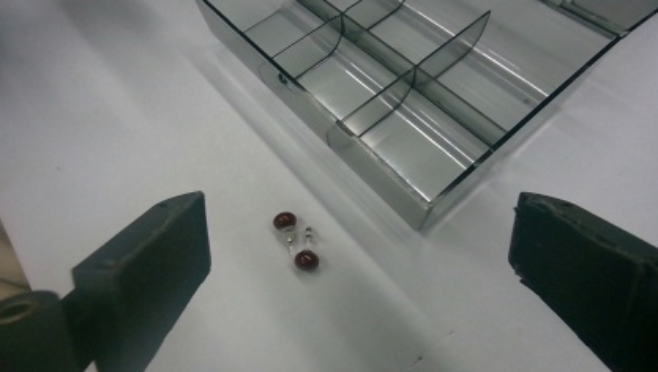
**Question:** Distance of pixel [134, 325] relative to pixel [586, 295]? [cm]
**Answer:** About 8.8 centimetres

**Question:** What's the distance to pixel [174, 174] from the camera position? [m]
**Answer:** About 0.194 metres

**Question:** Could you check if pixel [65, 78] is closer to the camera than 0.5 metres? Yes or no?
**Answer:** Yes

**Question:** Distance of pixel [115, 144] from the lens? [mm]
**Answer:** About 207 millimetres

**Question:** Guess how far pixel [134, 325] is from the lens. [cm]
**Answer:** About 6.2 centimetres

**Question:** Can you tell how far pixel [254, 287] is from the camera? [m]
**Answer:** About 0.163 metres

